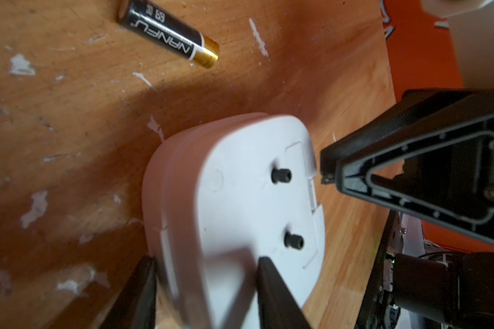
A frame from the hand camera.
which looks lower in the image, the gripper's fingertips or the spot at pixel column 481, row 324 The spot at pixel column 481, row 324
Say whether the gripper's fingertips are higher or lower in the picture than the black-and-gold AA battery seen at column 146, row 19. Lower
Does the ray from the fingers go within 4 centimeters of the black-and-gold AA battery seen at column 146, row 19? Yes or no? No
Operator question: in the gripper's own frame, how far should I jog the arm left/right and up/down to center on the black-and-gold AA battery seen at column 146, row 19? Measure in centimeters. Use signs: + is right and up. [-2.7, 8.2]
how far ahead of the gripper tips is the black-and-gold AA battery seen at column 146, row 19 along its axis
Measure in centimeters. 4.5
